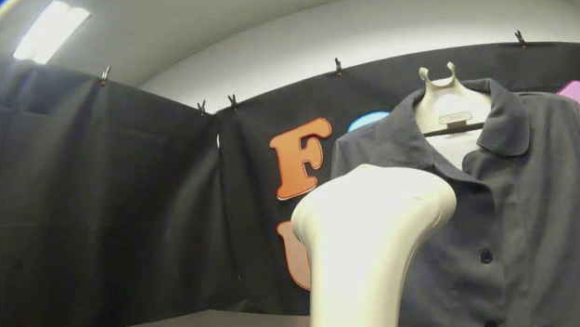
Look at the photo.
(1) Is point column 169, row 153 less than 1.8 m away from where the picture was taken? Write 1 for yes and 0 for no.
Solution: 1
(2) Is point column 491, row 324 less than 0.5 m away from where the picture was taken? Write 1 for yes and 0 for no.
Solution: 1
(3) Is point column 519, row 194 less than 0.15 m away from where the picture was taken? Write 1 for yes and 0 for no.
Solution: 0
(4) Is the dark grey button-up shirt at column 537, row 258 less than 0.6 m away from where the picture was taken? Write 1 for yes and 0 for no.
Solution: 1
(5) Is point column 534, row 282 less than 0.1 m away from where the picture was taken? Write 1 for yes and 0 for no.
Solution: 0
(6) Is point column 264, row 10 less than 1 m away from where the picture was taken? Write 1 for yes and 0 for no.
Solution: 0
